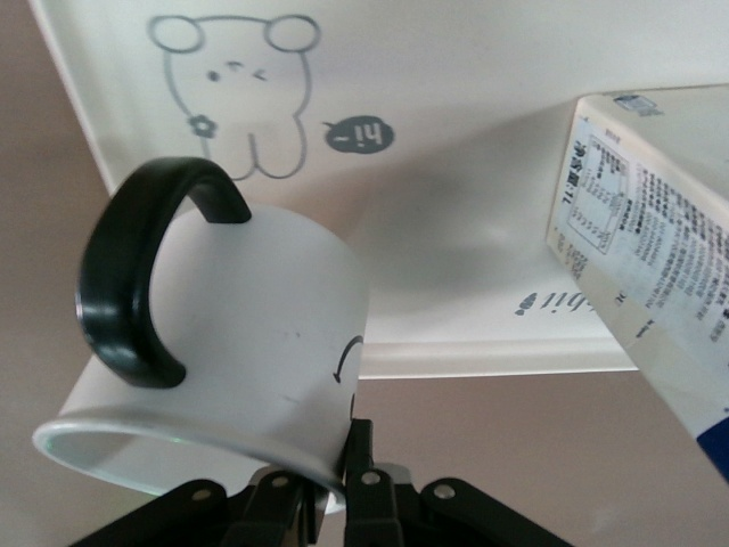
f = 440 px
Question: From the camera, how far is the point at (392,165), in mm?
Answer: Approximately 189 mm.

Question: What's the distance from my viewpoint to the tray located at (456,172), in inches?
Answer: Maybe 7.5 in.

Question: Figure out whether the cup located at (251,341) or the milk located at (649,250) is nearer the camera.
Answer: The cup, it seems.

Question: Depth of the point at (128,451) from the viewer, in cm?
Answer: Somewhere near 15.9 cm.

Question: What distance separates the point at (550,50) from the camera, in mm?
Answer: I'd say 162 mm.

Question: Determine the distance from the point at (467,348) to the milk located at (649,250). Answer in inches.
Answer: Approximately 5.1 in.

